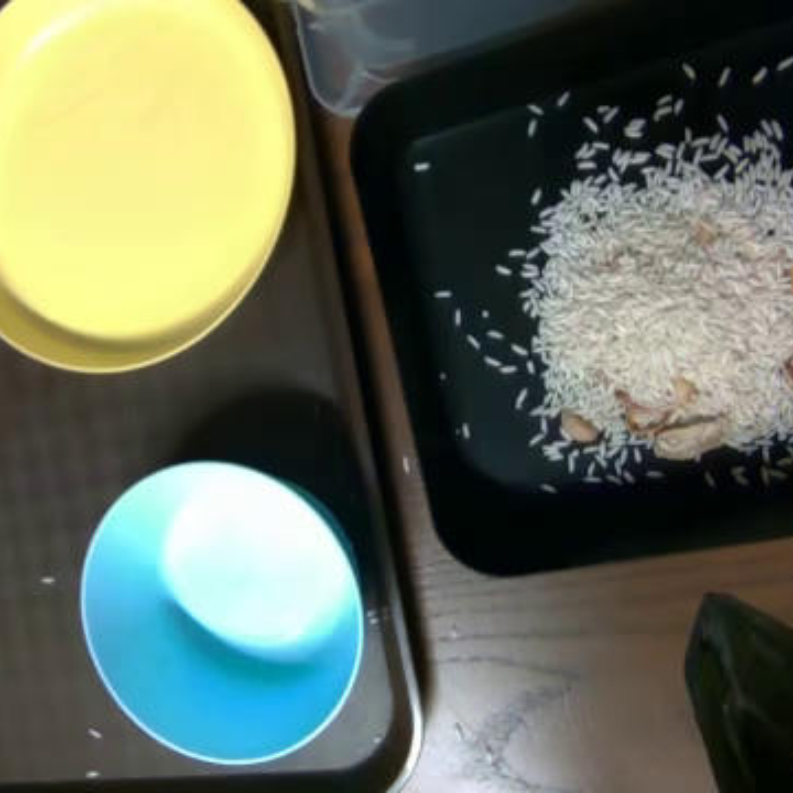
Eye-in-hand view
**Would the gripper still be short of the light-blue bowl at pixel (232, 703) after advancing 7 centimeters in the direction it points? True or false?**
True

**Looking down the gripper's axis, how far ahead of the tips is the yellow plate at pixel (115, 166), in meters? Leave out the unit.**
0.279

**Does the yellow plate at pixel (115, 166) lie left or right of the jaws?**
left

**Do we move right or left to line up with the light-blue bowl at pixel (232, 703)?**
left

